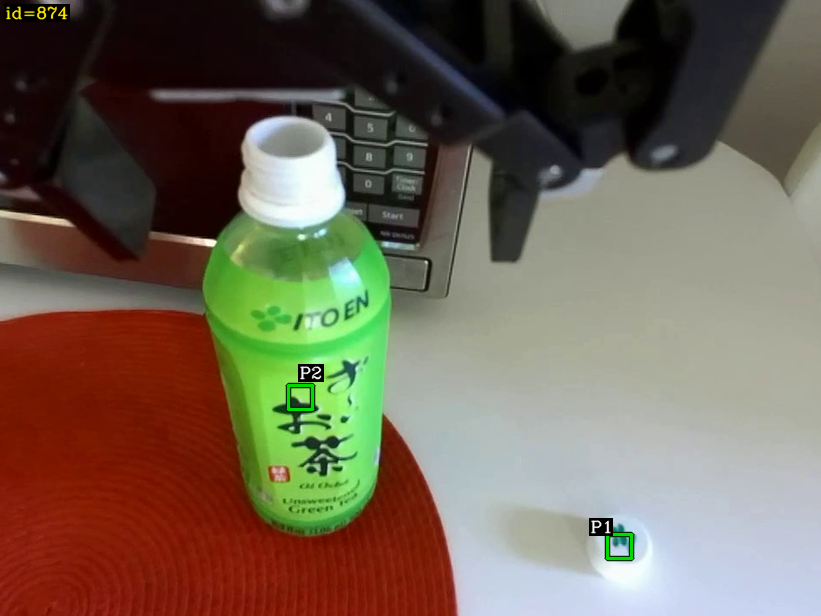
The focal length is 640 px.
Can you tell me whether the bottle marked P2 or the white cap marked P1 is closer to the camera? The bottle is the nearer one.
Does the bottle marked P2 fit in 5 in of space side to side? Yes
